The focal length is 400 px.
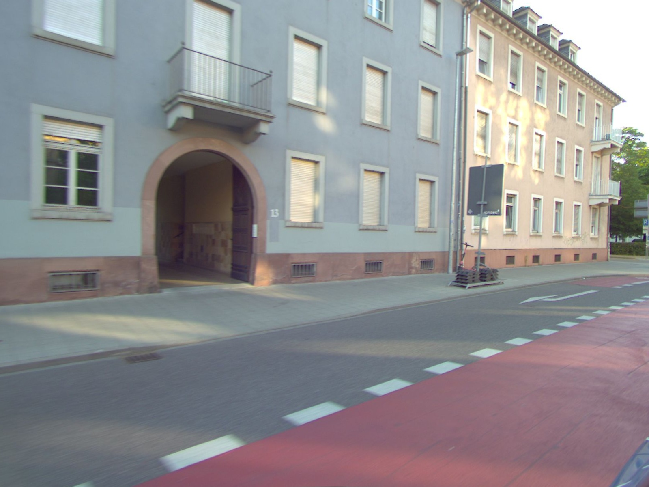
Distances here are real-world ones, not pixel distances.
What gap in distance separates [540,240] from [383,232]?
12.4m

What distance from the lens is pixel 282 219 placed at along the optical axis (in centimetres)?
1147

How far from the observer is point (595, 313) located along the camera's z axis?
830 centimetres

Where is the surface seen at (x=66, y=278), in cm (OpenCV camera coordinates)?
(-531, 70, 845)

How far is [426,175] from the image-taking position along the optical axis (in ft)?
50.8

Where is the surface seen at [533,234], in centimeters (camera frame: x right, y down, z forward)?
(1108, -45, 2109)

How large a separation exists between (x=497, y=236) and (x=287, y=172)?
12.0 m

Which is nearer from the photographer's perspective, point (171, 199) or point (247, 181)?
point (247, 181)

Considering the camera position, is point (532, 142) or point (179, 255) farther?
point (532, 142)

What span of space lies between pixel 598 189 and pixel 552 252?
27.2ft

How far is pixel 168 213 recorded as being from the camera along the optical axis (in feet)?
58.0

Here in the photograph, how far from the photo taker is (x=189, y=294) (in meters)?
9.42

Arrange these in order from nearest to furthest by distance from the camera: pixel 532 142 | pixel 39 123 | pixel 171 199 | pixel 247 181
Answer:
pixel 39 123 → pixel 247 181 → pixel 171 199 → pixel 532 142

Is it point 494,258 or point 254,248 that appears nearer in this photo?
point 254,248

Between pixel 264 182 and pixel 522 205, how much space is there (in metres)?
14.9

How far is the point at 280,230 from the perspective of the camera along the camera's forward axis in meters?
11.5

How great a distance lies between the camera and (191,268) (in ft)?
46.9

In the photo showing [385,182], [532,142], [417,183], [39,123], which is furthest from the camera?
[532,142]

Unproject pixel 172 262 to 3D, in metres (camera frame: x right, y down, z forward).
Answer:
(-6.24, 0.75, 16.74)

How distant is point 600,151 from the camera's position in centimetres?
2666

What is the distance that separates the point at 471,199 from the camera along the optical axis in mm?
13466

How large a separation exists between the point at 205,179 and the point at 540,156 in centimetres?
1780

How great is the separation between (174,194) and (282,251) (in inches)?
322
